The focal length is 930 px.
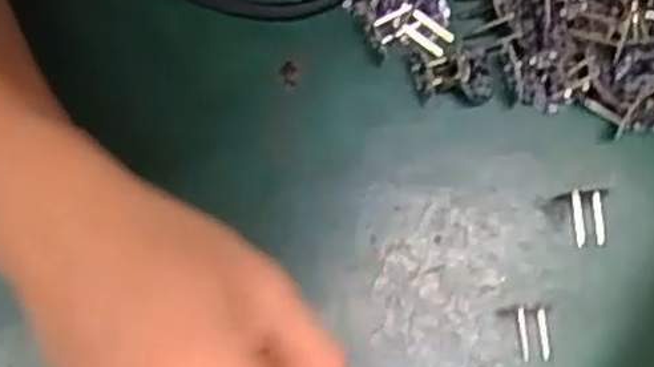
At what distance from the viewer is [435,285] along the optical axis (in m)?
0.367

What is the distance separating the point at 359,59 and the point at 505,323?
122 mm

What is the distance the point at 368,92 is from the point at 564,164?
8.4 centimetres

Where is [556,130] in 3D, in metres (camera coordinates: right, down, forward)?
(0.094, -0.022, 0.383)

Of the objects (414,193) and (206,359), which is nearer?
(206,359)

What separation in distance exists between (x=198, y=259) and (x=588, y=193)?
176 mm

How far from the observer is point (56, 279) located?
0.274 metres

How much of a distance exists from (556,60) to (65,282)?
21.0cm

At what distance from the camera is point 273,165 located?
373 mm

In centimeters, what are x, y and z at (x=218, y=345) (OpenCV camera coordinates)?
(-3.0, 4.5, 26.0)

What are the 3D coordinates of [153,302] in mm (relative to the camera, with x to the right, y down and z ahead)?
(-48, 33, 257)

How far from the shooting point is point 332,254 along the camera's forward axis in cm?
36.7

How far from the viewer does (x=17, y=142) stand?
292mm

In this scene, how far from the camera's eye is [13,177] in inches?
11.38

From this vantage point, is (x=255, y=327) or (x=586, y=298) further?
(x=586, y=298)

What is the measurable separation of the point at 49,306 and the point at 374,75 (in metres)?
0.170

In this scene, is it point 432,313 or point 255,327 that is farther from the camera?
point 432,313

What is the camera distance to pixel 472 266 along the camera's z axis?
0.369 meters

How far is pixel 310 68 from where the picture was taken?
38.6 cm

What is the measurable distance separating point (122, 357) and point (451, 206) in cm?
16.7

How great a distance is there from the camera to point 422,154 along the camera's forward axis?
0.379 m
